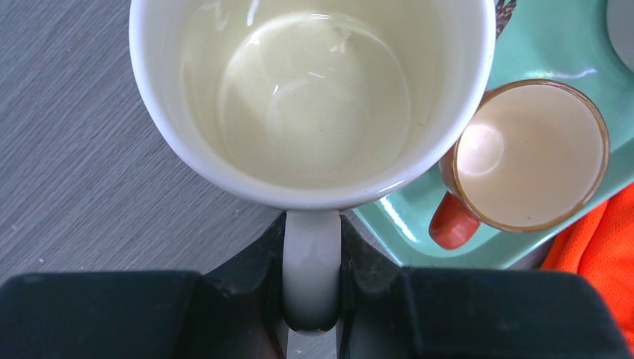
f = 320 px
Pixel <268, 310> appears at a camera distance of 7.0 centimeters.
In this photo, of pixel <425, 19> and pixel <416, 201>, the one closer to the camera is pixel <425, 19>.
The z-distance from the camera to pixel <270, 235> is 11.4 centimeters.
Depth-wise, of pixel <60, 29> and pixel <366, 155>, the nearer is pixel <366, 155>.
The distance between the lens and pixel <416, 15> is 11.0 centimeters.
